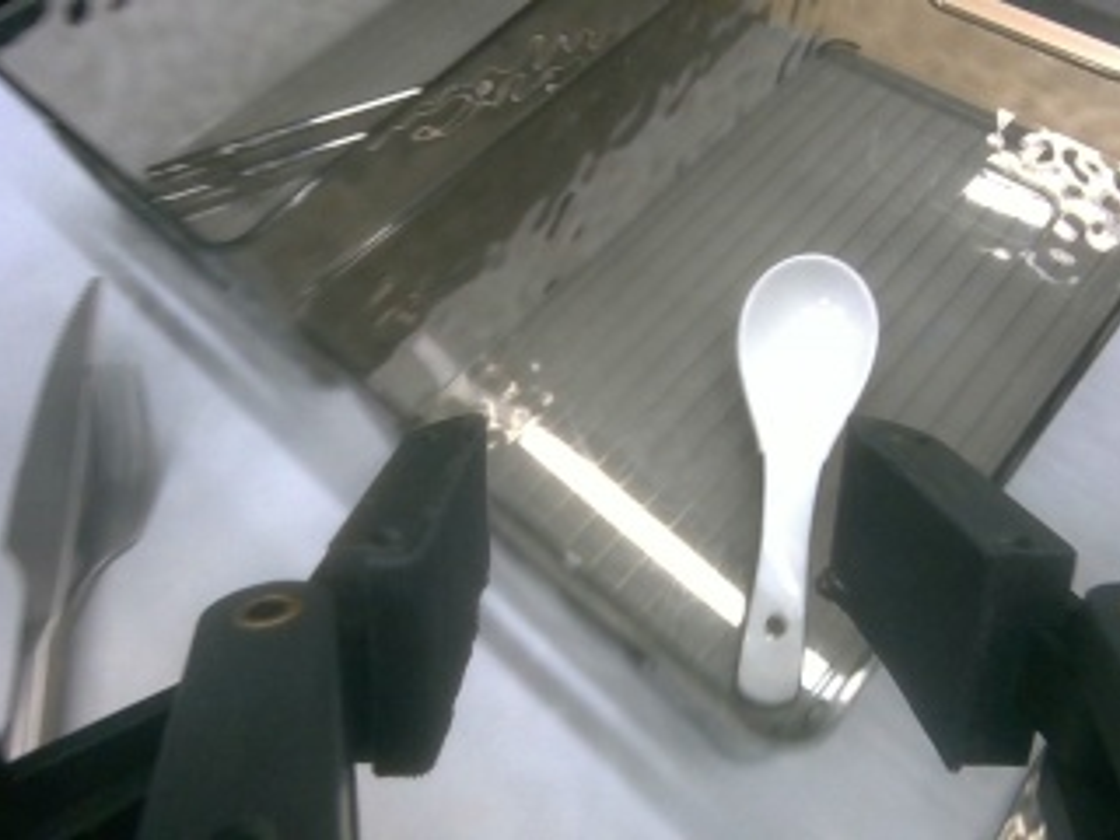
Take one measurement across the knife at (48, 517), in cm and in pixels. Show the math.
Real size ≈ 2.0 cm
Endpoints: (12, 513), (78, 521)
Size in pixels = √((78 − 12)² + (521 − 513)²) = 66 px
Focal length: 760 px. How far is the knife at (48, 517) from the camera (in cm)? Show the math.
Distance = focal length × real size / size in pixels = 760 × 2.0 / 66 = 23.0 cm
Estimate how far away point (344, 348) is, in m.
0.184
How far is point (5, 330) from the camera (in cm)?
28.9
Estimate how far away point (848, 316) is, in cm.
23.5
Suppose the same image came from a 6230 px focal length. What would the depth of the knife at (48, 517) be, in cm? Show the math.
Distance = focal length × real size / size in pixels = 6230 × 2.0 / 66 = 188.8 cm
